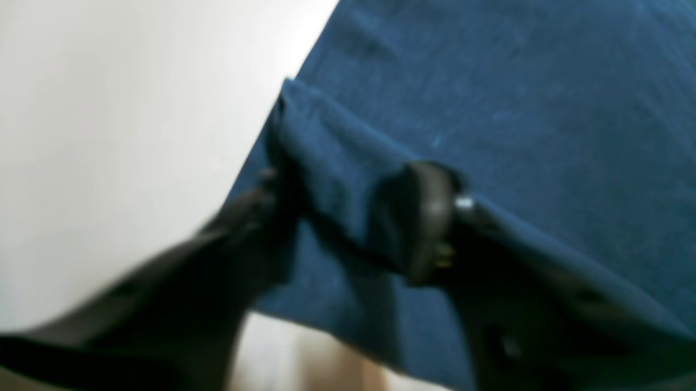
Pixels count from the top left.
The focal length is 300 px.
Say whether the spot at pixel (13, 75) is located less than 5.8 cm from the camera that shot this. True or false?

False

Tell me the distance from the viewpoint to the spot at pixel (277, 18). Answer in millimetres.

134 mm

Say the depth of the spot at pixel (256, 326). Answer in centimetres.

13.4 cm

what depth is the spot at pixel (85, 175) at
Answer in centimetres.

12.2 cm

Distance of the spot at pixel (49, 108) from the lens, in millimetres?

119 mm

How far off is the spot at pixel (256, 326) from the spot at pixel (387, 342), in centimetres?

6.0 cm

